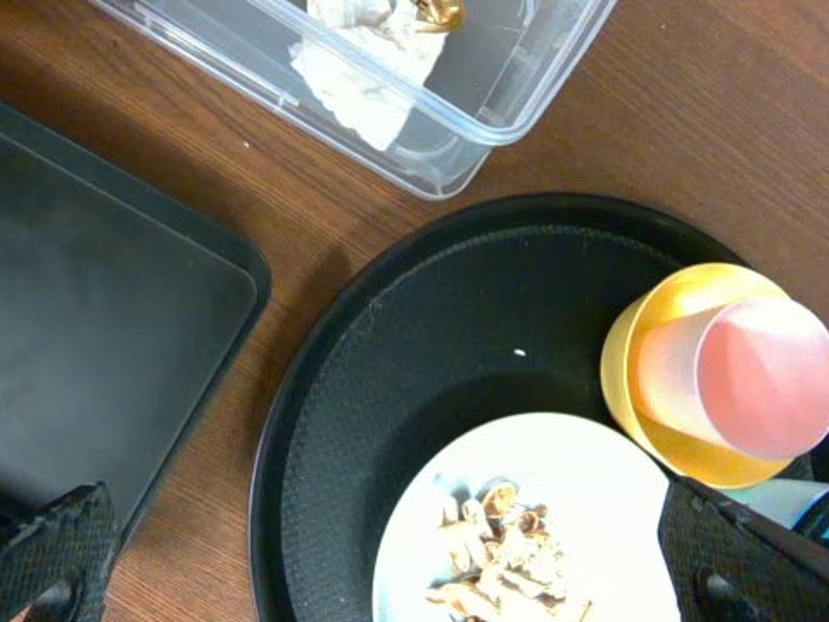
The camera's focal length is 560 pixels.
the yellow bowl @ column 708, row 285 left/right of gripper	right
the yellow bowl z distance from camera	30.3 cm
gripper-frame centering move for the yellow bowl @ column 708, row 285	right: 17.2 cm, then down: 4.8 cm
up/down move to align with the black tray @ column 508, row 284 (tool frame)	down: 5.9 cm
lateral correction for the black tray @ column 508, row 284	right
